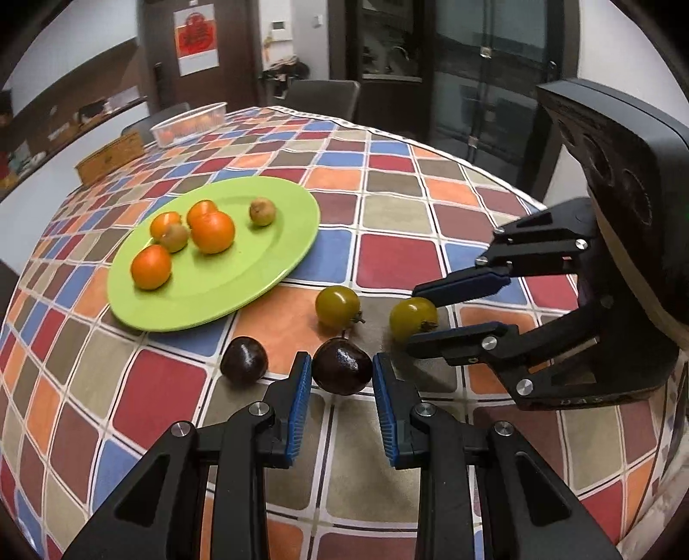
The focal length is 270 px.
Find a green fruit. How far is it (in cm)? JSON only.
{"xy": [412, 315], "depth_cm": 14.5}
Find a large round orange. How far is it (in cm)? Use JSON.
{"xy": [151, 267], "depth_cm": 17.1}
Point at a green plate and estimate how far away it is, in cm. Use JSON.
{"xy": [204, 288], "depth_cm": 18.9}
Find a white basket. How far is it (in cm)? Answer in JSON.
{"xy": [194, 123], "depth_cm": 55.6}
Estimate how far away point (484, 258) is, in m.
0.136
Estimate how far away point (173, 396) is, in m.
0.135
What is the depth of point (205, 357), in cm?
15.5
